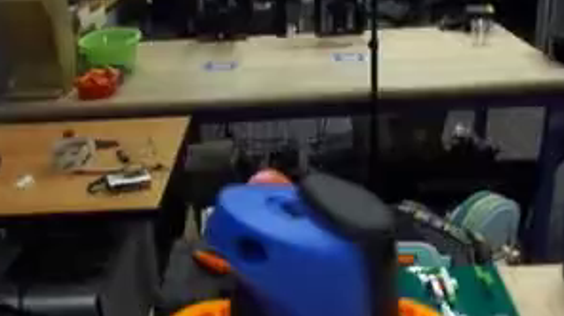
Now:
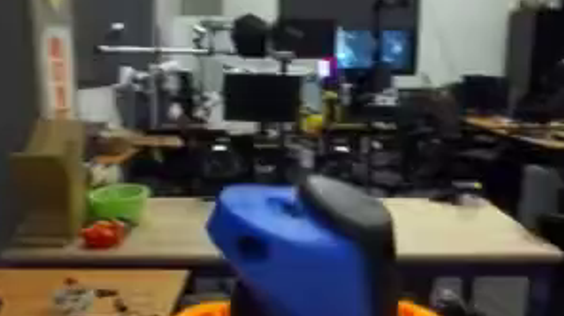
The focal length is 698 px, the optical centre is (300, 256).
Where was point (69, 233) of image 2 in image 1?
[62, 83]
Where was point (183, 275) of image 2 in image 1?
[186, 121]
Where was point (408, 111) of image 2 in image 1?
out of view
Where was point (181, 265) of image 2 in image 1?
[183, 111]
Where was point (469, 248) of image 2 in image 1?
[483, 79]
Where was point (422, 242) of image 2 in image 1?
[433, 75]
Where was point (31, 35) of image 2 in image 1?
out of view
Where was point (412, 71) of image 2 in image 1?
out of view
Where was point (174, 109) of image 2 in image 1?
out of view
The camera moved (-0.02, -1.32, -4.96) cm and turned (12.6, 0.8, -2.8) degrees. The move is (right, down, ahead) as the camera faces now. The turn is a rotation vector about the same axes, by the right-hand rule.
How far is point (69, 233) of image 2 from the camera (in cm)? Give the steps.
In image 1: (62, 83)
Lens distortion: small
Corrected for the turn = (62, 83) rotated by (-12.6, -0.8, 2.8) degrees = (63, 228)
Disparity in x = 63 - 69 = -6 px, too small to triangulate
Estimated depth ~ 232.4 cm
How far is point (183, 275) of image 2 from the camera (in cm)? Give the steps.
In image 1: (186, 121)
Lens distortion: small
Corrected for the turn = (186, 121) rotated by (-12.6, -0.8, 2.8) degrees = (181, 270)
Disparity in y = 270 - 275 = -5 px, too small to triangulate
Estimated depth ~ 196.2 cm
